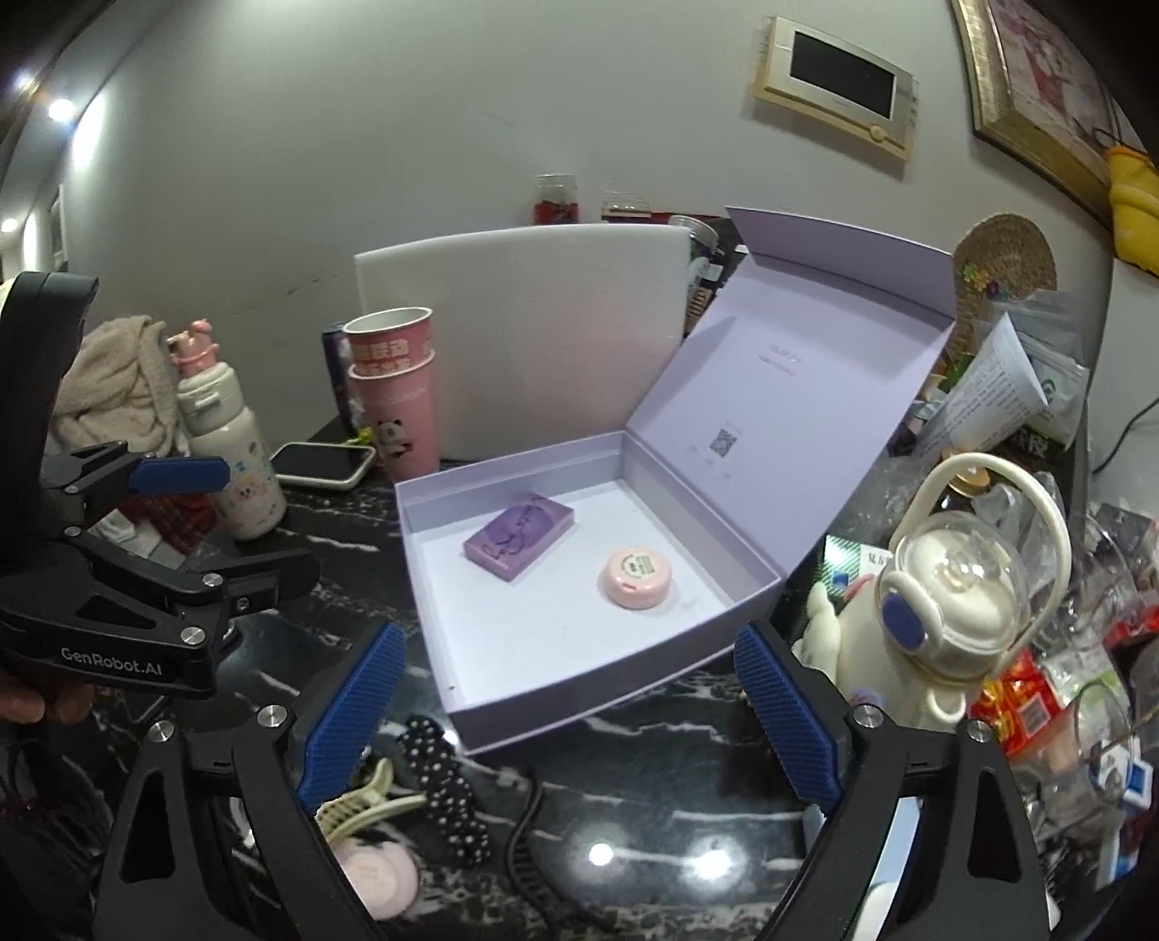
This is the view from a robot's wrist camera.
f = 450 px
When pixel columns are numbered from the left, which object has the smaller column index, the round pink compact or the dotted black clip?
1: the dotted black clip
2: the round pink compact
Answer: 1
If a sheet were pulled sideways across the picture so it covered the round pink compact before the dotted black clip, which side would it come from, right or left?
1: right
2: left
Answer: 1
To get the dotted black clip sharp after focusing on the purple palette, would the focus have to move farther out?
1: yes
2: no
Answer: 2
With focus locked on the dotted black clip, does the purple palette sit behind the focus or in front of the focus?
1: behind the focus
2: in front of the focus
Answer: 1
